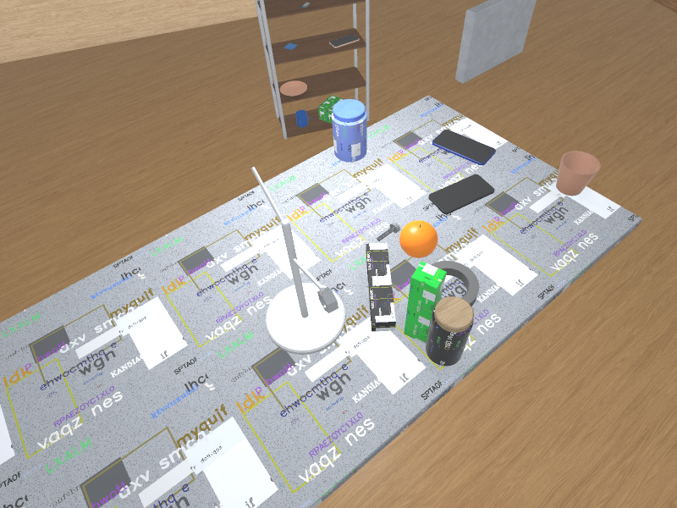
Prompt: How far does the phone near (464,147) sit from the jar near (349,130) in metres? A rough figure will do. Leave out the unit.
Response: 0.31

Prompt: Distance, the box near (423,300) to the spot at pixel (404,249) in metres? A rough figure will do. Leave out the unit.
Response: 0.22

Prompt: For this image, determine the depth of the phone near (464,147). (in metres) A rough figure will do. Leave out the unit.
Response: 1.17

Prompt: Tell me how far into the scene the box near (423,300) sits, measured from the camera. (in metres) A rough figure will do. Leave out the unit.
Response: 0.73

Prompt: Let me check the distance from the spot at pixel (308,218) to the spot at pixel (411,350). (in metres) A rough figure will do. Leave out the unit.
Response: 0.40

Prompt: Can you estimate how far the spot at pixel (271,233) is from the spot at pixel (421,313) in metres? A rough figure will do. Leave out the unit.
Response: 0.43

